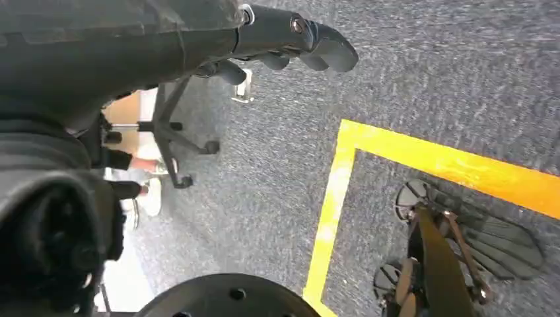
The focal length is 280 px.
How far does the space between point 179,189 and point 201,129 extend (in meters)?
0.310

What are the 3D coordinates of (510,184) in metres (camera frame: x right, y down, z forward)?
(0.326, 0.036, 0.404)

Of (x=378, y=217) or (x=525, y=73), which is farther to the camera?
(x=378, y=217)

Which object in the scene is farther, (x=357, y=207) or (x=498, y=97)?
(x=357, y=207)

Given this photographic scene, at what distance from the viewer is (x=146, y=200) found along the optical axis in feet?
4.655

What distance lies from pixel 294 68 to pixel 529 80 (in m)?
0.441

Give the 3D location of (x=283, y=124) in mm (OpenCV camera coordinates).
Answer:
(-4, -89, 712)

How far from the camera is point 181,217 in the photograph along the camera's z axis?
45.50 inches

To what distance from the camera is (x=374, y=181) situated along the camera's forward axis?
554mm

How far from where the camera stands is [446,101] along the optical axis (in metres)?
0.454

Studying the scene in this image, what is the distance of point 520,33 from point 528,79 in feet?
0.213

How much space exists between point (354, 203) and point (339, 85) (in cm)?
24.7

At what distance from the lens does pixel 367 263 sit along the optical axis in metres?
0.580

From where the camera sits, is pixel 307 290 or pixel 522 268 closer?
pixel 522 268

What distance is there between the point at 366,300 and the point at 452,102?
422 millimetres

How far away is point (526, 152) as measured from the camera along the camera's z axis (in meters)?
0.389

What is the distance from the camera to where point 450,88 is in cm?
44.7

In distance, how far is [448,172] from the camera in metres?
0.460

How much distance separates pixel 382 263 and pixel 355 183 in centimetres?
16.5

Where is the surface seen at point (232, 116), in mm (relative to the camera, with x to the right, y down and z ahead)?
(-158, -131, 856)

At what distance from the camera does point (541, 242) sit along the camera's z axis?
0.387 metres
